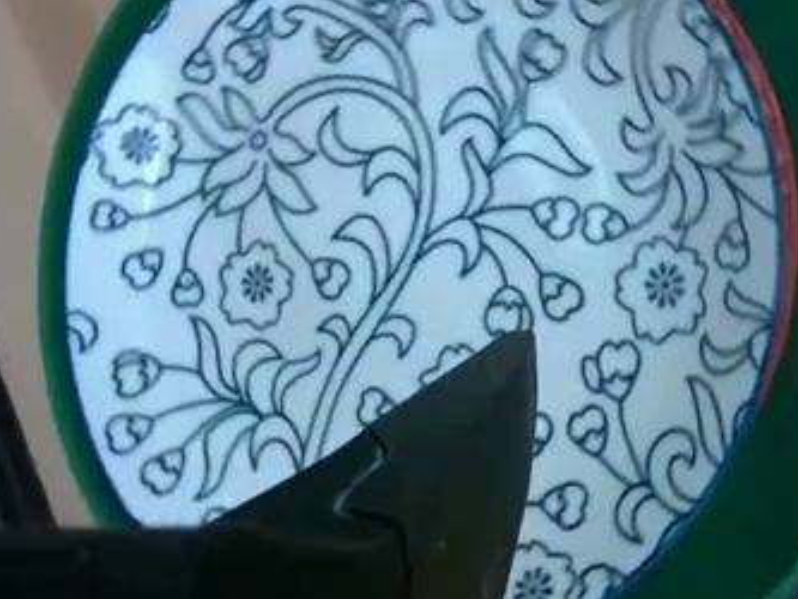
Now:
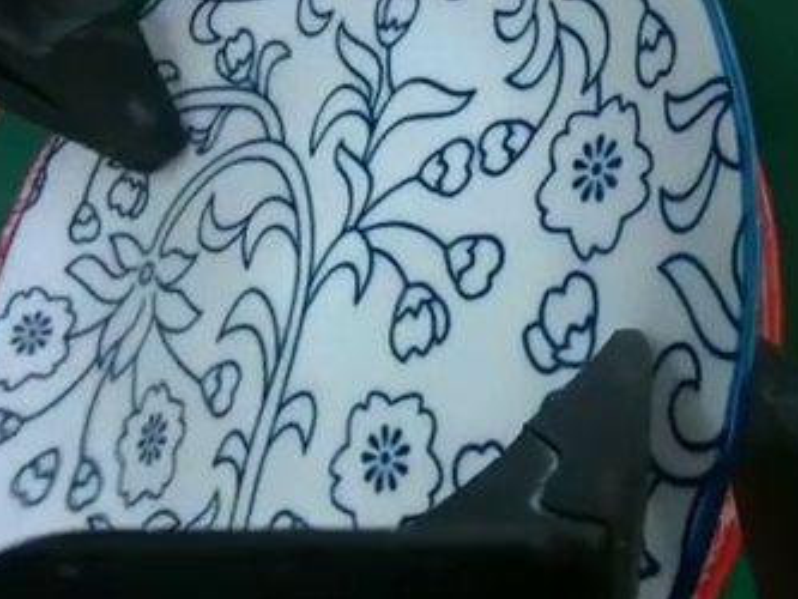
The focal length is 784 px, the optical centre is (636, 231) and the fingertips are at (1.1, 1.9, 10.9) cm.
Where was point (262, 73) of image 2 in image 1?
[401, 22]
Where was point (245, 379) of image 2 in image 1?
[354, 283]
